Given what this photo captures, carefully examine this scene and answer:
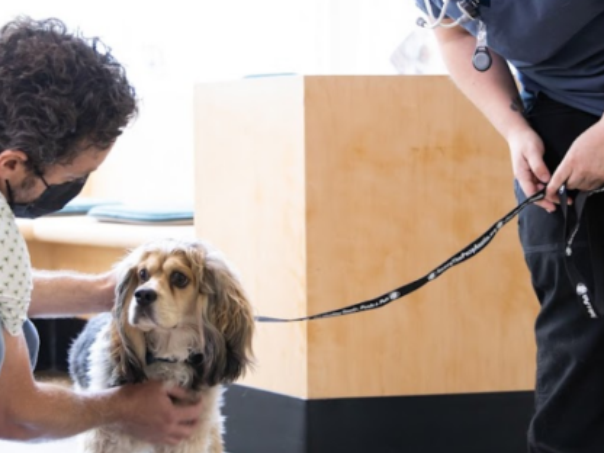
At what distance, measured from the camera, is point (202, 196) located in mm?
3312

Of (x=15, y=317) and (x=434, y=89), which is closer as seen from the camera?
(x=15, y=317)

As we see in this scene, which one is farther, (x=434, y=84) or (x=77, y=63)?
(x=434, y=84)

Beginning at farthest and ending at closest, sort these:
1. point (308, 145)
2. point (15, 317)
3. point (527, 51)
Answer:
point (308, 145) > point (527, 51) > point (15, 317)

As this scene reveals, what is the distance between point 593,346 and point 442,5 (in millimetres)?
709

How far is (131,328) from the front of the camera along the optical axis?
230 cm

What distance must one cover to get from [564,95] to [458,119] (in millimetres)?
715

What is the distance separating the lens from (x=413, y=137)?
3.01 metres

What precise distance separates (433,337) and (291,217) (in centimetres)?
46

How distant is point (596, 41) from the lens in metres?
2.17

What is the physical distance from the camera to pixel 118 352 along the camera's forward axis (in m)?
2.35

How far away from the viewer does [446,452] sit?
3.07 metres

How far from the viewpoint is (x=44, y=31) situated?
1770mm

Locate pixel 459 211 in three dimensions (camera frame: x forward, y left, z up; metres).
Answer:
(3.05, -0.38, 0.04)

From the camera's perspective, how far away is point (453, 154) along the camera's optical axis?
304 cm

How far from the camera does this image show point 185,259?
2353 mm

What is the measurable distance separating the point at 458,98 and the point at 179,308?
41.7 inches

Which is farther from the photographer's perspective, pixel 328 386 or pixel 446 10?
pixel 328 386

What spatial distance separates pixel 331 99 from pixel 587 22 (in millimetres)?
920

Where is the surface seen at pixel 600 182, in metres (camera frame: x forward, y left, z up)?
(2.22, -0.53, 0.08)

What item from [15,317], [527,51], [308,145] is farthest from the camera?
[308,145]

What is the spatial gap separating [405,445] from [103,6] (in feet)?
9.95

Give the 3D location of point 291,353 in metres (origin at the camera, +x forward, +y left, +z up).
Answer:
(3.03, 0.03, -0.31)
